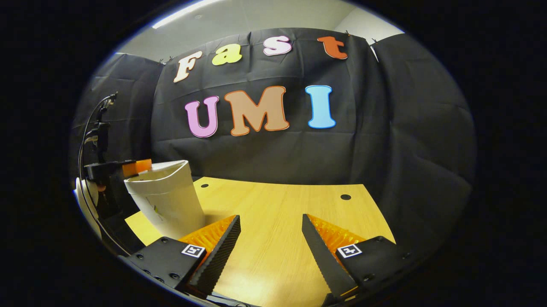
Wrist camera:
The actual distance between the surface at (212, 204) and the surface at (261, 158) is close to 16.1 inches.
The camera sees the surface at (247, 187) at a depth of 30.5 inches.
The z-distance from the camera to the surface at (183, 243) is 2.6 inches.
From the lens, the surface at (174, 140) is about 34.9 inches away.
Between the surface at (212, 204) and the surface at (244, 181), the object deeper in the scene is the surface at (244, 181).
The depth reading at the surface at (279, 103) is 27.9 inches.
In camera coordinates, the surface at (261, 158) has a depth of 32.7 inches.
